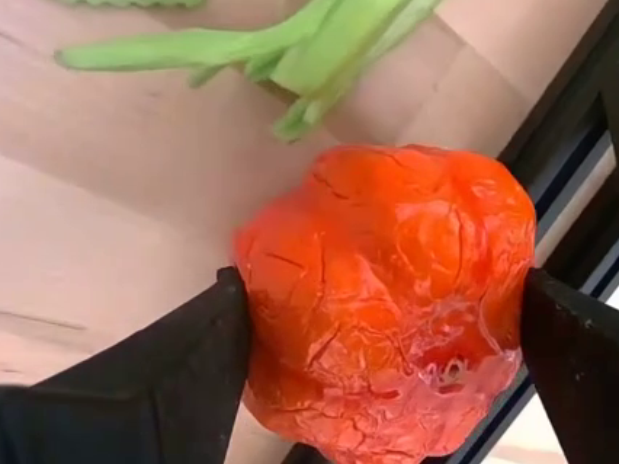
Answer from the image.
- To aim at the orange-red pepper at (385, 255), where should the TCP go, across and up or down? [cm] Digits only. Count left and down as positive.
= (0.3, -1.7)
